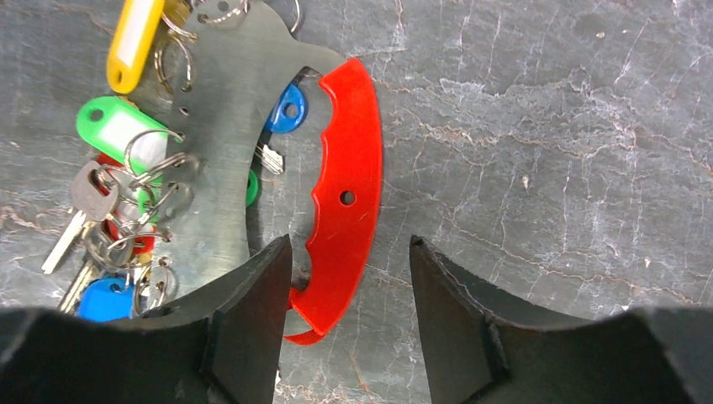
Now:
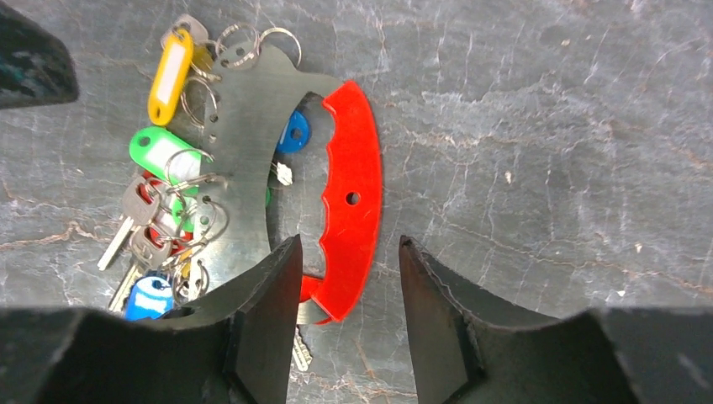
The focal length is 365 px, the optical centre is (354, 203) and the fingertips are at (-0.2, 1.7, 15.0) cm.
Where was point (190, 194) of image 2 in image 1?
[157, 185]
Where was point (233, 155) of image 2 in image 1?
[208, 135]
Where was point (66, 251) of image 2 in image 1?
[1, 243]
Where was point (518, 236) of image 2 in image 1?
[529, 246]
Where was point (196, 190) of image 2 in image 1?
[162, 178]
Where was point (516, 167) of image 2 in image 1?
[535, 171]
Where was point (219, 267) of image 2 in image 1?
[185, 268]
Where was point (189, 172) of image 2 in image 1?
[154, 153]
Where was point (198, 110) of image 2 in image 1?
[172, 78]
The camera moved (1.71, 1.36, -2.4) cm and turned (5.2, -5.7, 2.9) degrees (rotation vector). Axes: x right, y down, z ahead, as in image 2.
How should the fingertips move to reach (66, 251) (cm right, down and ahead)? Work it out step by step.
Same point in image 1: (1, 243)
Lens distortion: small
Corrected for the turn = (1, 243) rotated by (-5.2, 5.7, -2.9) degrees = (64, 288)
Disparity in y = 288 - 251 = 37 px
Pixels from centre = 288 - 203 = 85 px
Depth = (focal length * move down - pixels from centre * move ahead) / disparity = (365 * 1.36 - 85 * (-2.4)) / 37 = (496.4 - (-204)) / 37 = 700.4 / 37 = 18.9 cm
Right of the camera ≈ -15.2 cm
Down from the camera ≈ 2.5 cm
Offset = (right, down, depth) - fingertips = (-15.2, 2.5, 18.9) - (-0.2, 1.7, 15.0) = (-15.0, 0.8, 3.9) cm
Is that point where the fingertips would close? no
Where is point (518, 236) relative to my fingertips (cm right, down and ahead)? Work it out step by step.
Same point in image 1: (529, 246)
Lens distortion: small
Corrected for the turn = (529, 246) rotated by (-5.2, 5.7, -2.9) degrees = (582, 273)
Disparity in x = 582 - 518 = 64 px
Pixels from centre = 582 - 354 = 228 px
Depth = (focal length * move right - pixels from centre * move ahead) / disparity = (365 * 1.71 - 228 * (-2.4)) / 64 = (624.15 - (-547.2)) / 64 = 1171.35 / 64 = 18.3 cm
Right of the camera = (x - centre x) * depth / focal length = (518 - 354) * 18.3 / 365 = 8.2 cm
Down from the camera = (y - centre y) * depth / focal length = (236 - 203) * 18.3 / 365 = 1.7 cm
Offset = (right, down, depth) - fingertips = (8.2, 1.7, 18.3) - (-0.2, 1.7, 15.0) = (8.4, 0.0, 3.3) cm
Is that point where the fingertips would close? no
